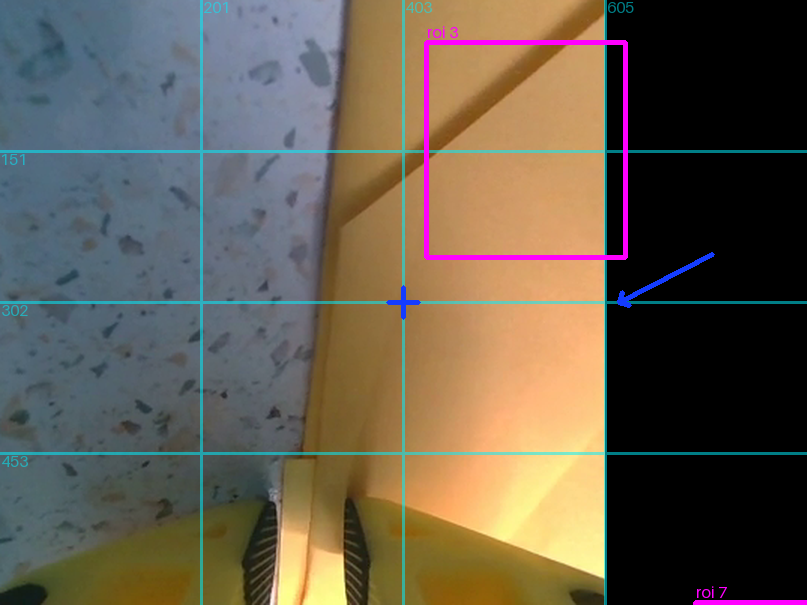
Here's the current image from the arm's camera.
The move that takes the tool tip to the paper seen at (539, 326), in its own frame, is 3.7 cm right, 2.8 cm up and 1.6 cm forward.
